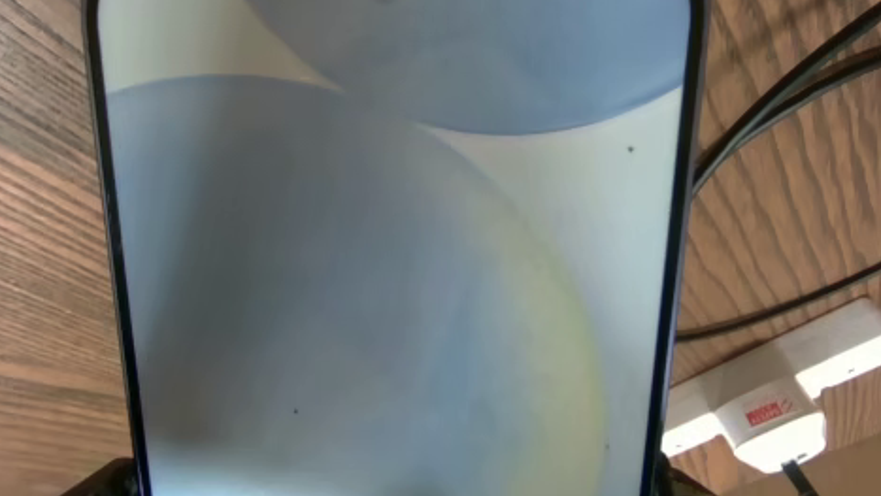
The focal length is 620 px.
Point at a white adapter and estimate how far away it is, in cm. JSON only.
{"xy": [748, 400], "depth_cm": 33.9}
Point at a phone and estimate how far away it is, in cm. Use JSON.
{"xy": [395, 108], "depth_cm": 7.1}
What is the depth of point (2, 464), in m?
0.26
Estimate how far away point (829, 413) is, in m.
0.53
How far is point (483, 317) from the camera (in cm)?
7.9
